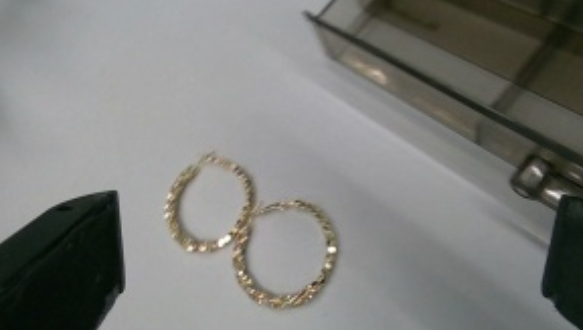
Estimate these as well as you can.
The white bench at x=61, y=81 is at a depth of 0.270 m.
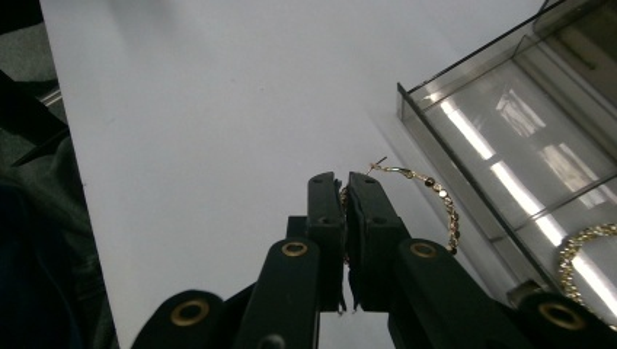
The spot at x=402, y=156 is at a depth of 0.164 m.
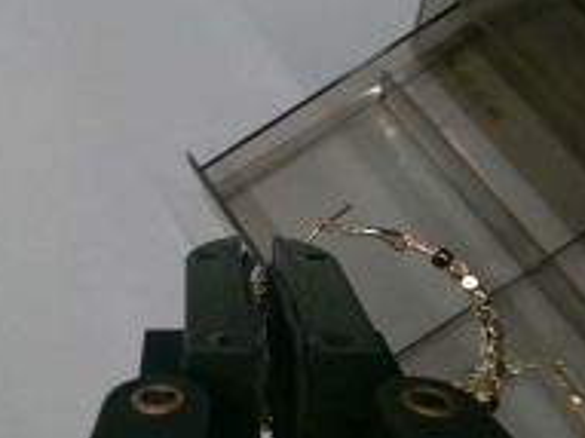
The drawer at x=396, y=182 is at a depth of 0.219 m.
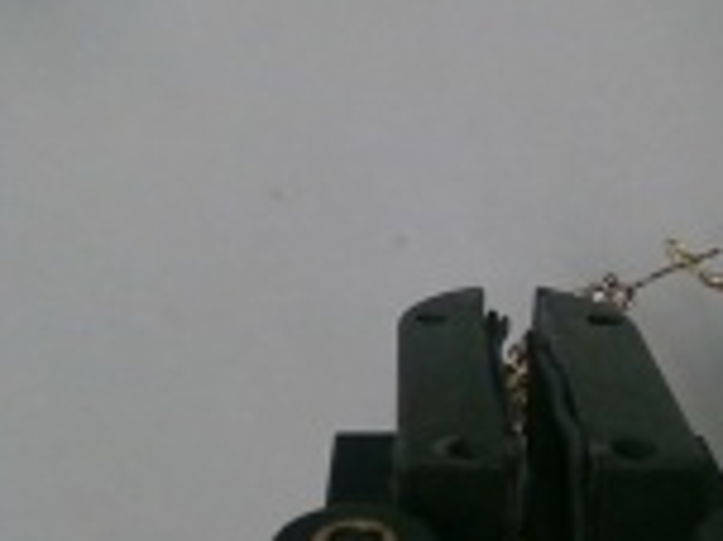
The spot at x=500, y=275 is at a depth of 0.147 m.
